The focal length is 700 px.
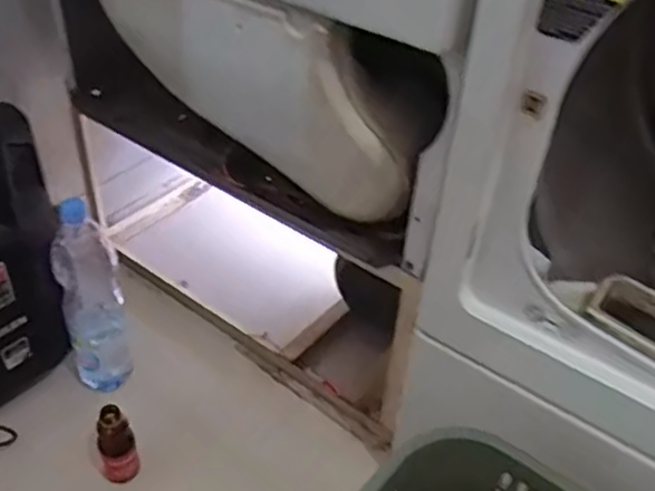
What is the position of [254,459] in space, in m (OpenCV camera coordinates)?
(-0.122, 0.360, 1.180)

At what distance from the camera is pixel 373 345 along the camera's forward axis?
1.351 meters

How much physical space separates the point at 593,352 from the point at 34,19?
133.8cm

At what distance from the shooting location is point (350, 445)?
1.184 metres

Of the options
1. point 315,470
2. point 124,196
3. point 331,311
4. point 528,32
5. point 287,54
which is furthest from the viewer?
point 124,196

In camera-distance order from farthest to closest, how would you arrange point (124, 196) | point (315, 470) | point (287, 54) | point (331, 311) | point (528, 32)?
point (124, 196) → point (331, 311) → point (315, 470) → point (287, 54) → point (528, 32)

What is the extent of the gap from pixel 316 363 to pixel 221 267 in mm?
328

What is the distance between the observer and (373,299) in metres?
1.325

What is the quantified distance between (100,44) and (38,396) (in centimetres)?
67.7

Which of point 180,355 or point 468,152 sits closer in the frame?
point 468,152

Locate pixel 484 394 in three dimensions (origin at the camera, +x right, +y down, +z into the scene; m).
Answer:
(0.198, 0.188, 0.898)

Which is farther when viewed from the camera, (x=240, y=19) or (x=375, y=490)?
(x=240, y=19)

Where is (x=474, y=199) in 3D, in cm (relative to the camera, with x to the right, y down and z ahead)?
(14.8, -4.7, 71.7)

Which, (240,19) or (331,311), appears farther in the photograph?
(331,311)

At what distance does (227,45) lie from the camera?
0.928m

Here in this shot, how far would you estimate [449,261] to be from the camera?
779 millimetres

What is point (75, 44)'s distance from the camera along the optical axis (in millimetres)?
1410

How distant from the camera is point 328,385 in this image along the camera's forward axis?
1.265 metres

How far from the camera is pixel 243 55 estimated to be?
92.3cm

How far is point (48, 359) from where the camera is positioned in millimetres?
1186

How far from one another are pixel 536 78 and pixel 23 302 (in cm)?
84.3

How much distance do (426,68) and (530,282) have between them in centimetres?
24.8

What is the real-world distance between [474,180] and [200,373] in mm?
713
